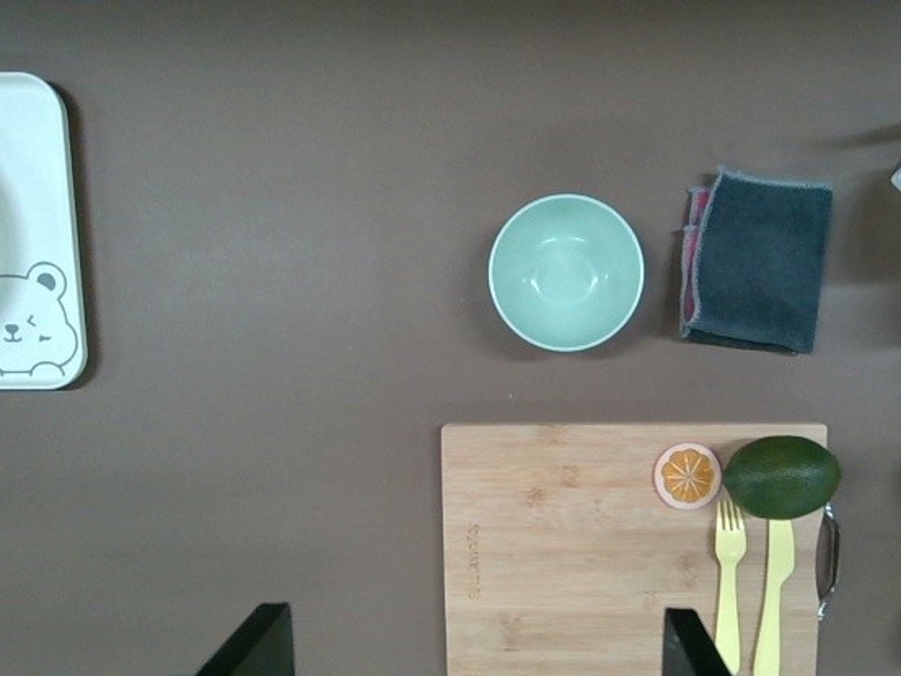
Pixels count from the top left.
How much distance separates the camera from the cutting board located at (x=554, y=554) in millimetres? 549 mm
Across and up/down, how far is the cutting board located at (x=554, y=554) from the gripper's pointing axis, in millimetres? 40 mm to the right and 125 mm down
